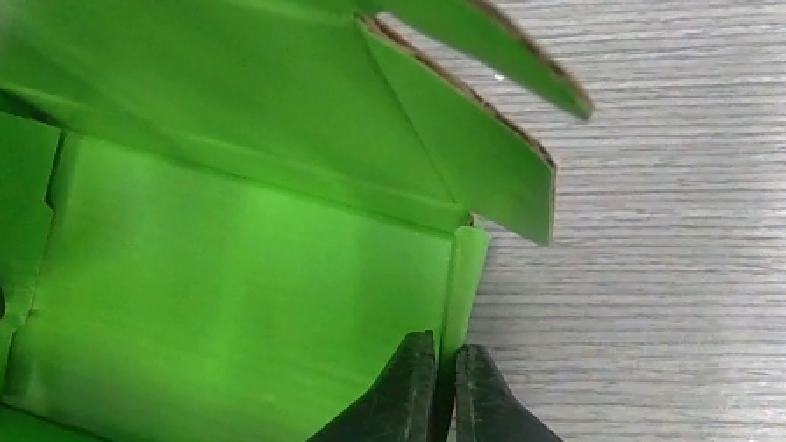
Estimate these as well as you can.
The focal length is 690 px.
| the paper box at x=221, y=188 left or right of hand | Left. |
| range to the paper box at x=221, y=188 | 17.1 cm. |
